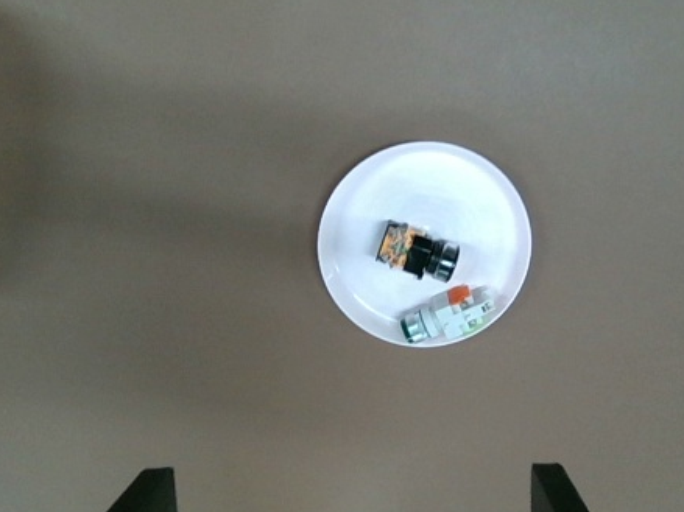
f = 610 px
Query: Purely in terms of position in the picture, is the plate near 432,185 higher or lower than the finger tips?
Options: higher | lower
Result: higher
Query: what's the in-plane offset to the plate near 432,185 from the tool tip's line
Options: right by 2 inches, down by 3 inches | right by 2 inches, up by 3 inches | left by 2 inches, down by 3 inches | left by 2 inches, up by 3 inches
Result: right by 2 inches, up by 3 inches
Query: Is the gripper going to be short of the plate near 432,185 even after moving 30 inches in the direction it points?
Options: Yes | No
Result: No
